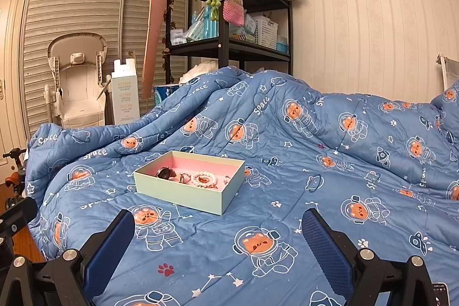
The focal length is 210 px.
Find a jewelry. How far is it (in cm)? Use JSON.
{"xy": [205, 179], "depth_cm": 47.8}
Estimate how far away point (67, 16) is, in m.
1.047
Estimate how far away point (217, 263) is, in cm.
25.2
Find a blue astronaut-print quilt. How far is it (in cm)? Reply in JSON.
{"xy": [203, 292], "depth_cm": 20.4}
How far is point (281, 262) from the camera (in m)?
0.250
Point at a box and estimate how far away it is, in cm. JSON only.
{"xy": [124, 84], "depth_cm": 77.9}
